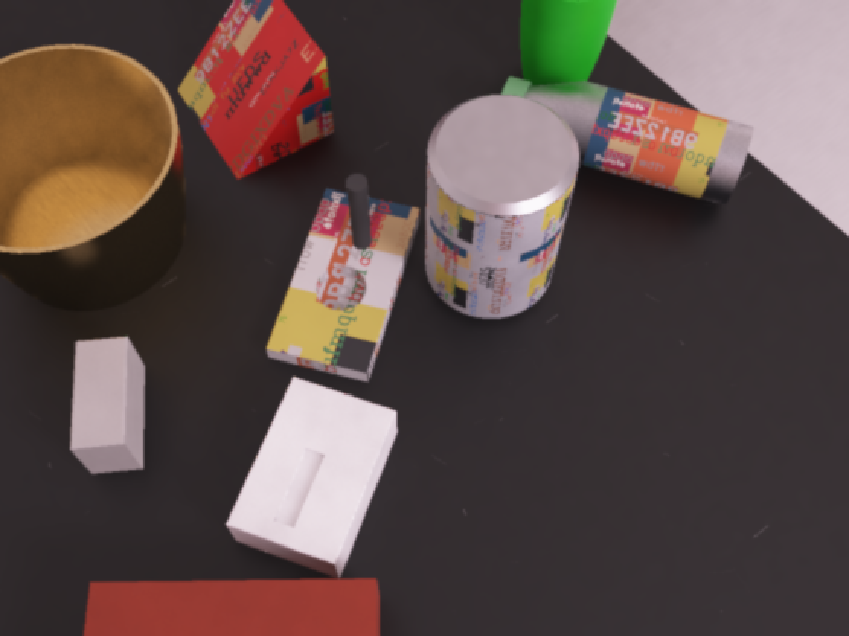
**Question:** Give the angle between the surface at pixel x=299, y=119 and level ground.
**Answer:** 90 degrees

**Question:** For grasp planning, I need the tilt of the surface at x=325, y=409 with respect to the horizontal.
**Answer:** 0 degrees

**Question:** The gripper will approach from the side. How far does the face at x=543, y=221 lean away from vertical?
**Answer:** 0 degrees

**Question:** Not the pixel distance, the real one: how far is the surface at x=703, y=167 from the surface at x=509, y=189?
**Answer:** 6 inches

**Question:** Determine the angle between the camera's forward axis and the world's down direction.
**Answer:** 29 degrees

